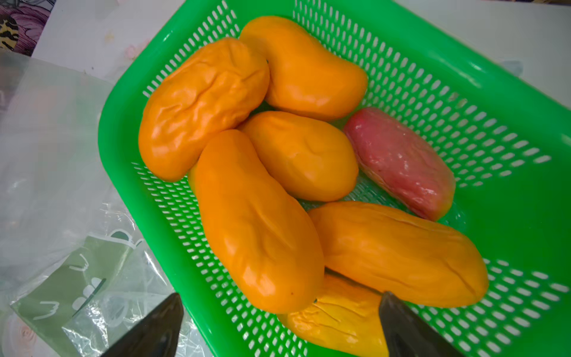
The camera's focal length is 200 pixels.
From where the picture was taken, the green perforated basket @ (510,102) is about 12.9 cm away.
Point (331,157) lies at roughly 17.7 cm from the camera.
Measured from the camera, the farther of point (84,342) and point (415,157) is point (84,342).
